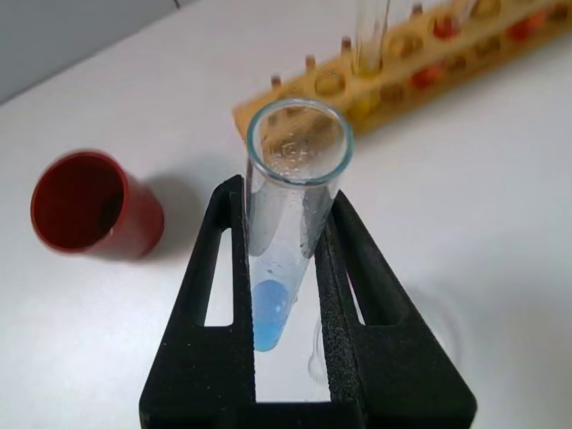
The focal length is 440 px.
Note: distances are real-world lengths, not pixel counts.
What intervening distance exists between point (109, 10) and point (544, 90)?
405mm

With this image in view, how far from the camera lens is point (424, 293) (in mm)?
360

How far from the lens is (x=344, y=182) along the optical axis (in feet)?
1.273

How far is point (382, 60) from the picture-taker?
313 mm

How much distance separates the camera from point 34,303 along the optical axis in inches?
15.56

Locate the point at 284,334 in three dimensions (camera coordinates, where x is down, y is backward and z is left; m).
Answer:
(0.099, -0.365, 0.002)

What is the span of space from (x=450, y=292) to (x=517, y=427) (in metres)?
0.102

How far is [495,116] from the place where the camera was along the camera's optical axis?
38.7 cm

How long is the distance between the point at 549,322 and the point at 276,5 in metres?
0.370

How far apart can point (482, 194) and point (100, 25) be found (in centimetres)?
39.4

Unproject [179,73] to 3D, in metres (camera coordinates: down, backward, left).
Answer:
(-0.145, -0.435, 0.110)

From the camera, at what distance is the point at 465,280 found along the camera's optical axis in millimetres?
359

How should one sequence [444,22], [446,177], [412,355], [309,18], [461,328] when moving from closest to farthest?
1. [412,355]
2. [444,22]
3. [461,328]
4. [446,177]
5. [309,18]

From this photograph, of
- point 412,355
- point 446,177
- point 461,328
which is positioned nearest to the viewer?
point 412,355

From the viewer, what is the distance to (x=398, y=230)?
1.226 feet

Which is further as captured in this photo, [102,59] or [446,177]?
[102,59]

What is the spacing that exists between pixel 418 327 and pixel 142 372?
343 mm

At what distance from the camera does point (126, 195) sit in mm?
315

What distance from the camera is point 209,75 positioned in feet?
1.409

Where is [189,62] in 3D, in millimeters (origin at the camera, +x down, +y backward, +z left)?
(-156, -436, 100)

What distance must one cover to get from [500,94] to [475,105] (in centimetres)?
2.2

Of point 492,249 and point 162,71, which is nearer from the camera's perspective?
point 492,249

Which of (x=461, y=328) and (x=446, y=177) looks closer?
(x=461, y=328)
